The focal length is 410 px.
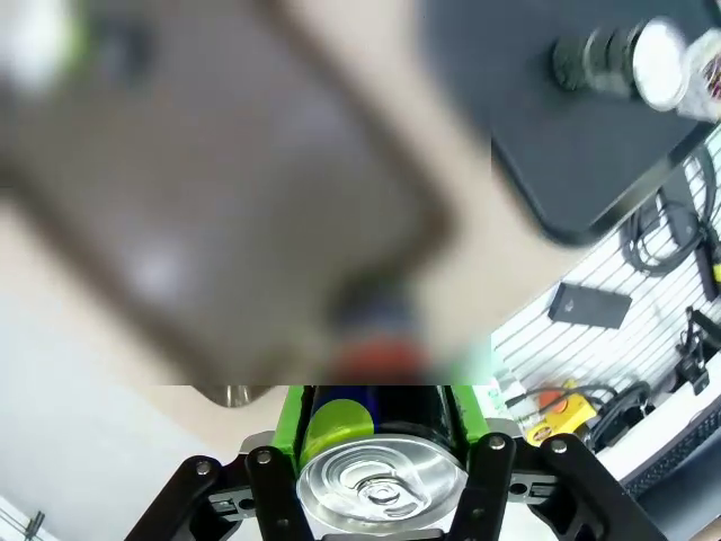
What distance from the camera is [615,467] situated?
684 millimetres

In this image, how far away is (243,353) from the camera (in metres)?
0.38

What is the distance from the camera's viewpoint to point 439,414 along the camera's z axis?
11.5 centimetres

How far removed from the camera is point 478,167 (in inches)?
12.44

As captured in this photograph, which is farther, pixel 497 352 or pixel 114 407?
pixel 497 352

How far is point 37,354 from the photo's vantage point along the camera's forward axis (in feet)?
1.23

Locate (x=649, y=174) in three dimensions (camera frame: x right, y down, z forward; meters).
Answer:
(0.286, -0.101, 0.324)

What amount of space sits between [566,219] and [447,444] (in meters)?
0.30

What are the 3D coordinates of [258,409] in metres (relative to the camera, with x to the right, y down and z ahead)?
(-0.110, 0.144, 0.418)

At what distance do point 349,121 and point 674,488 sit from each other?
43.38 inches

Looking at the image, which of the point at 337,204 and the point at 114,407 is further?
the point at 114,407

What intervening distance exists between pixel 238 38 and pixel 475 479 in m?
0.30

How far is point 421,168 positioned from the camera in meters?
0.31

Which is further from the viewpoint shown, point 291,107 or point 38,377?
point 38,377

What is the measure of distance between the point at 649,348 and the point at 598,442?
0.666 feet

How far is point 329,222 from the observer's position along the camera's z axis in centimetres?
32.7

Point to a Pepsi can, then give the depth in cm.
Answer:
(383, 481), 10.6 cm

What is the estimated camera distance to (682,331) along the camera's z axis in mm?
565
